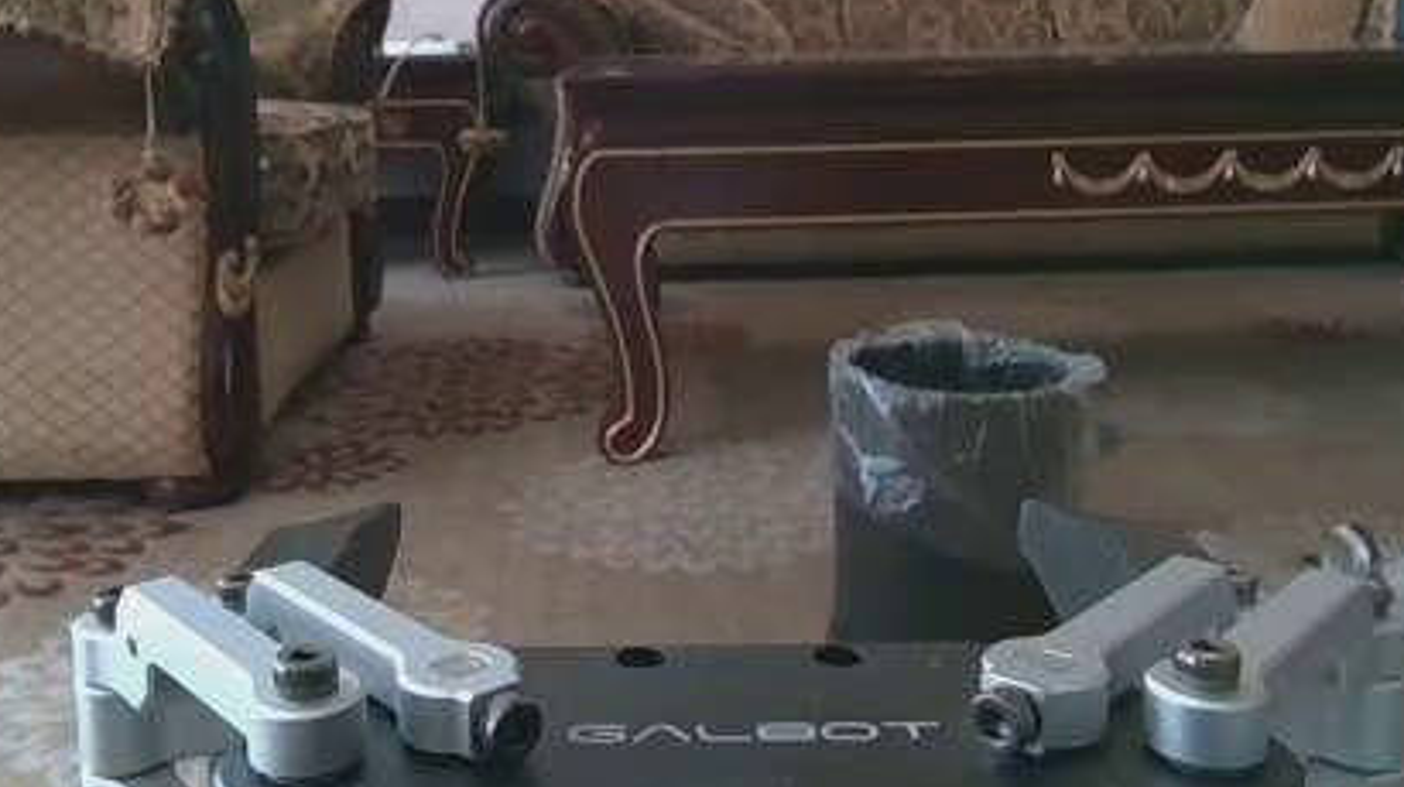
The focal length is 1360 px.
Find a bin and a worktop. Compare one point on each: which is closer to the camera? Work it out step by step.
Bin: at (953, 460), depth ≈ 108.7 cm
Worktop: at (1152, 148), depth ≈ 169.2 cm
Comparison: 108.7 < 169.2
Answer: bin
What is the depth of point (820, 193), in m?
1.694
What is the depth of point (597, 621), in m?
1.281
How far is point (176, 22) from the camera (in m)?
1.382
